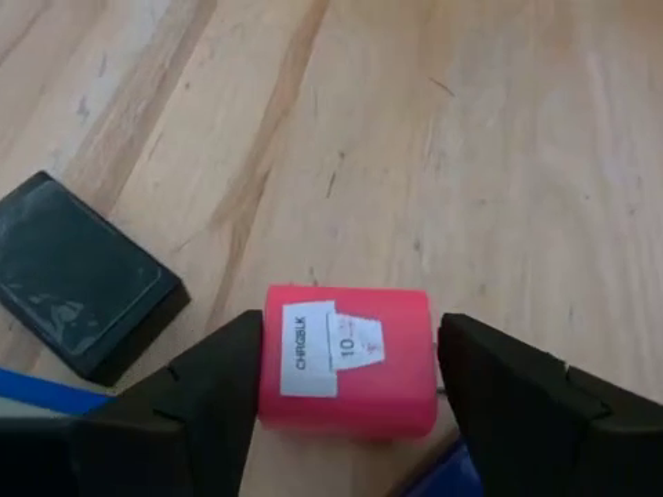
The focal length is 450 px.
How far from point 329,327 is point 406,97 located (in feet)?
0.38

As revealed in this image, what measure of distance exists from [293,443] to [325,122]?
11.1 centimetres

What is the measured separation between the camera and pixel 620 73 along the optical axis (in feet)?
0.63

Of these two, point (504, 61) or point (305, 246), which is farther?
point (504, 61)

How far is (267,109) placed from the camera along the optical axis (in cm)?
16.9

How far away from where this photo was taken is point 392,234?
5.82 inches

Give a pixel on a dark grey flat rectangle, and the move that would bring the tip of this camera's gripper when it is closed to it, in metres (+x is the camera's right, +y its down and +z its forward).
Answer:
[66, 276], offset (-0.075, -0.012, 0.005)

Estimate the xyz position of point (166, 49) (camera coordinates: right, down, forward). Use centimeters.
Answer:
(-6.8, -8.2, 18.0)

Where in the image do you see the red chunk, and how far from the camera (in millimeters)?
(344, 355), 94 millimeters

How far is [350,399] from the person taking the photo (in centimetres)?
9.2

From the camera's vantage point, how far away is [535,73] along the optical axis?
18.8cm

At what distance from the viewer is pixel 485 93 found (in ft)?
0.59

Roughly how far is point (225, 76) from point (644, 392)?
0.17 meters

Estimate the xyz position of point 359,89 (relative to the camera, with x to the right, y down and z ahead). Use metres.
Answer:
(0.011, -0.063, 0.177)

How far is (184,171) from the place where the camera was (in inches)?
6.01

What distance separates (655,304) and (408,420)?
100mm

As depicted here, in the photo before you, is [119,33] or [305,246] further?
[119,33]

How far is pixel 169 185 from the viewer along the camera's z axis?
0.15 m

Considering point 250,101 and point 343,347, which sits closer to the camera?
point 343,347
